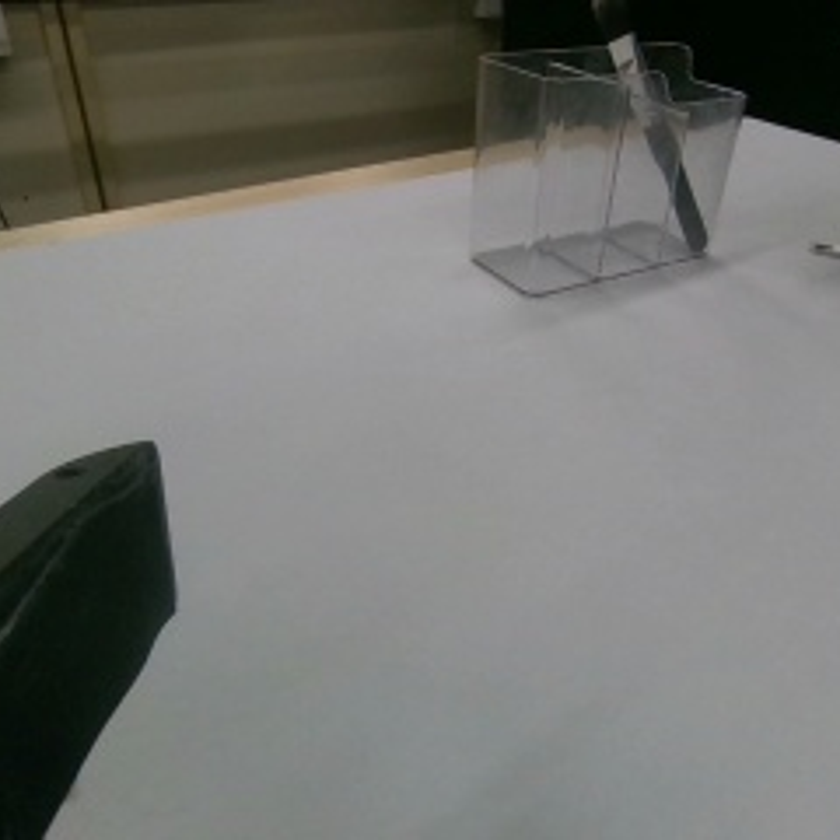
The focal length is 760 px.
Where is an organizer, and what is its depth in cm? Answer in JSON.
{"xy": [603, 148], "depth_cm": 34.3}
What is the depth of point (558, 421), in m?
0.285
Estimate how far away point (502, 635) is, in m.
0.203
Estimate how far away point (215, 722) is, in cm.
17.8
